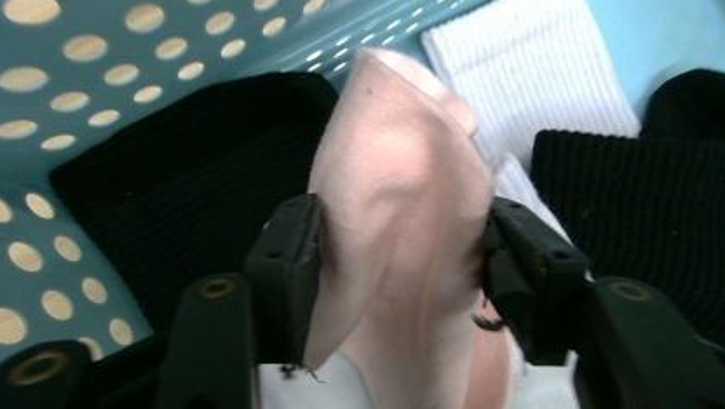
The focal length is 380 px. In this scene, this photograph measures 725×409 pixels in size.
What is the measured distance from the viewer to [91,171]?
0.408ft

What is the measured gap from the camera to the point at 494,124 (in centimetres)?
14.6

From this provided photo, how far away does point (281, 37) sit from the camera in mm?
128

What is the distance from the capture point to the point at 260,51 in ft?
0.424

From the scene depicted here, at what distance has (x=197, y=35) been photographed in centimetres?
10.5

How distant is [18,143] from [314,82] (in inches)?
3.35

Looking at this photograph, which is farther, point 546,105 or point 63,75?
point 546,105

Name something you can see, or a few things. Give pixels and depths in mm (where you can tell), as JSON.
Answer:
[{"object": "white sock", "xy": [528, 75], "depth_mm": 148}, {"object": "pale pink sock", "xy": [398, 180]}]

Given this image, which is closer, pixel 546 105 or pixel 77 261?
pixel 77 261

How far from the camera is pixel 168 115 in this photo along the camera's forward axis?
0.422 ft

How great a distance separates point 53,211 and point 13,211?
14 mm

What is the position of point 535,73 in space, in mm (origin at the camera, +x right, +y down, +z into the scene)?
(68, -52, 148)

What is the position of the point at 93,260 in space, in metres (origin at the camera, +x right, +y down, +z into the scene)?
(-0.087, 0.018, 0.122)

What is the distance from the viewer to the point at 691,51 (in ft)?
0.534

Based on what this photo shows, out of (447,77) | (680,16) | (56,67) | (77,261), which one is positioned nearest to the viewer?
(56,67)

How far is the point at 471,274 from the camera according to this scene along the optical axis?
88mm

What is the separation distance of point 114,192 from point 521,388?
150mm
